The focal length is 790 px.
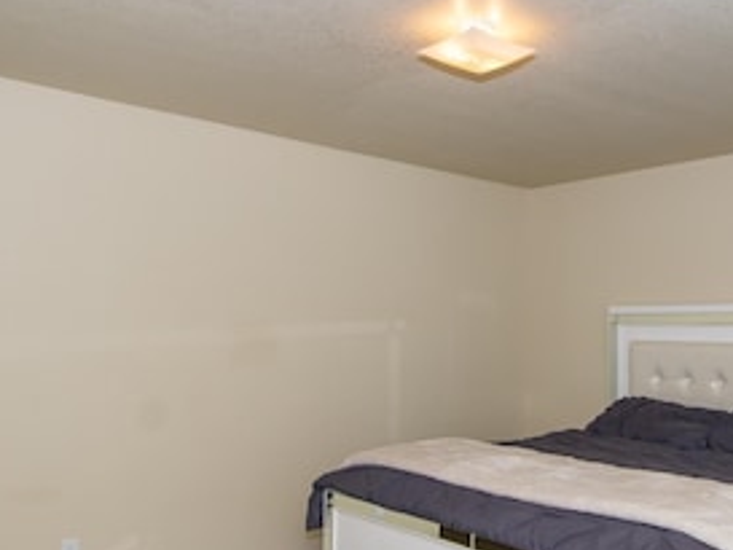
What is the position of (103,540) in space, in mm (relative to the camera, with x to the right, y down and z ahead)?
(-1175, 1227, 3802)

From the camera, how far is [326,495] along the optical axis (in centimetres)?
370

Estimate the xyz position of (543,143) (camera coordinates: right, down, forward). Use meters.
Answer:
(0.97, -0.71, 4.23)

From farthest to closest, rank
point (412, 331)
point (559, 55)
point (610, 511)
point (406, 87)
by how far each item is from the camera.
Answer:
1. point (412, 331)
2. point (406, 87)
3. point (559, 55)
4. point (610, 511)

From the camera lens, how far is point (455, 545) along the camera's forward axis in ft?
9.55

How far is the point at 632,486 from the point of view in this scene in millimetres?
2711

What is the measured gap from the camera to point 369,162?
4.78 meters

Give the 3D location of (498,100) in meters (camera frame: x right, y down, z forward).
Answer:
(0.61, -0.78, 3.55)

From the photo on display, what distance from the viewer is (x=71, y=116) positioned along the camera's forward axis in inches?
151

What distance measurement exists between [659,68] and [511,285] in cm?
264

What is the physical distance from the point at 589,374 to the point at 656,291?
0.76 m

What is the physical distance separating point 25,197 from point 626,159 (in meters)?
3.10

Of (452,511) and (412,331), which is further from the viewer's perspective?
(412,331)

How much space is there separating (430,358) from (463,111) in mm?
1797

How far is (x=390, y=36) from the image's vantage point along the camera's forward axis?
9.37 feet

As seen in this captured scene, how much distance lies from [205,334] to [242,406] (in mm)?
430

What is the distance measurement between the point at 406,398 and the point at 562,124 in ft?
6.39

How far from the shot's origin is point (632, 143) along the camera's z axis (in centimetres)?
413

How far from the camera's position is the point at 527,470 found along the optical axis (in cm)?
310

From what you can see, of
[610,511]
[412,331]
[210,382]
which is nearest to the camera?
[610,511]

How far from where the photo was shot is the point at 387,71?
3241 millimetres

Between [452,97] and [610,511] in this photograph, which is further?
[452,97]
